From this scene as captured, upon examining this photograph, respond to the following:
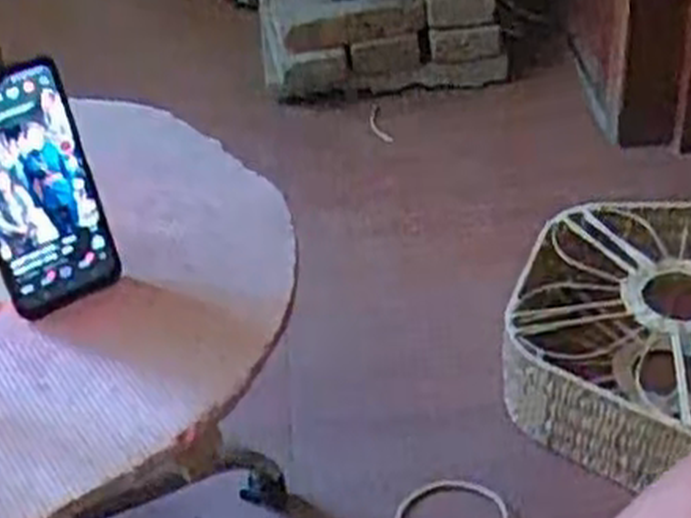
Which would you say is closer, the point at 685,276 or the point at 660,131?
the point at 685,276

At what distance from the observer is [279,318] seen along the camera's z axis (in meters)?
0.659

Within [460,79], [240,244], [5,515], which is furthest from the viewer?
[460,79]

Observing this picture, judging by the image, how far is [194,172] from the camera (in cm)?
80.8

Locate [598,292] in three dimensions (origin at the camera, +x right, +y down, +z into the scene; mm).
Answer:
(269, 35, 1104)

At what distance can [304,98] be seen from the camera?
1.591 metres

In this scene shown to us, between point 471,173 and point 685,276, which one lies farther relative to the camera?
point 471,173

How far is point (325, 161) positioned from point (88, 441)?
94.3 centimetres

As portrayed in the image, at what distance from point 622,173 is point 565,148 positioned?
0.107m

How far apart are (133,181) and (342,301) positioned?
513 millimetres

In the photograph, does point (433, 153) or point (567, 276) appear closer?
point (567, 276)

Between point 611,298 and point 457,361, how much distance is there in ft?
0.842

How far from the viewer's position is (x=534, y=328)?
1.074 meters

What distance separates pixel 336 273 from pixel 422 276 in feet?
0.358

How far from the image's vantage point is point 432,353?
128.1cm

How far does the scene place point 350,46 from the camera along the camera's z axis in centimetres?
152.4

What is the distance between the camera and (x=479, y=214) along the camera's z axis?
130.8 cm

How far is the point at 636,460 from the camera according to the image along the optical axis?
100.2cm

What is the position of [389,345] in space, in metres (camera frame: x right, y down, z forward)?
(0.054, 0.105, 1.268)

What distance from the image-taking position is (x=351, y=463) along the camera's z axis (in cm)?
107.5

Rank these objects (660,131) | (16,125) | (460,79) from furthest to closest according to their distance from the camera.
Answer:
(460,79), (660,131), (16,125)

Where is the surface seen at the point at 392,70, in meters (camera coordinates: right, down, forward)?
(0.072, -0.289, 1.595)

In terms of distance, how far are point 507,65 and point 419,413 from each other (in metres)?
0.778
